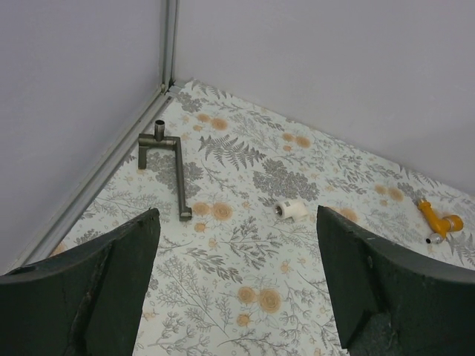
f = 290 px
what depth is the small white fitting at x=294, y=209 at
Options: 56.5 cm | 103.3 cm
56.5 cm
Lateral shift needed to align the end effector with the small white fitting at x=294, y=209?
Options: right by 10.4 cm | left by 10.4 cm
right by 10.4 cm
